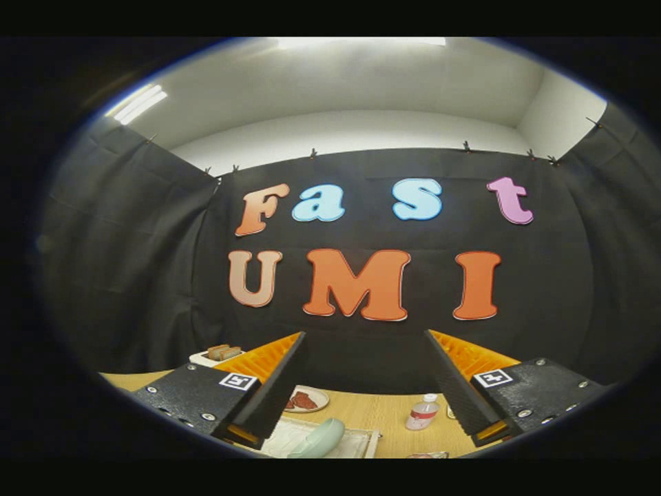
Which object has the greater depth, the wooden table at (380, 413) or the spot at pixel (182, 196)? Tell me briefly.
Farther: the spot at pixel (182, 196)

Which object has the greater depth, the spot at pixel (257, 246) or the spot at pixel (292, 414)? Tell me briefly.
Farther: the spot at pixel (257, 246)

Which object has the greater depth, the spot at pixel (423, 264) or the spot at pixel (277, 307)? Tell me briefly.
Farther: the spot at pixel (277, 307)

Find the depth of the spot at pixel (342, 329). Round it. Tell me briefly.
About 27 inches.

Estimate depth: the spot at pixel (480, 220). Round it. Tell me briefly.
Depth: 24 inches.

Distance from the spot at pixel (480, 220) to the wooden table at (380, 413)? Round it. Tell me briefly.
~29 inches

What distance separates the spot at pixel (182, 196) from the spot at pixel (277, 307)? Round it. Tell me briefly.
About 30 inches.

